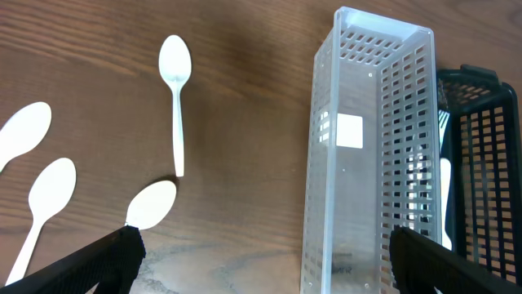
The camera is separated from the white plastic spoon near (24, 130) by 280 mm.
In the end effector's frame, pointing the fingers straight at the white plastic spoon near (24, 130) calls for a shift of 255 mm to the left and 35 mm down.
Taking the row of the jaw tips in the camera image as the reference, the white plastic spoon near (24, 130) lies above it.
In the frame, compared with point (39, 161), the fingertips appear lower.
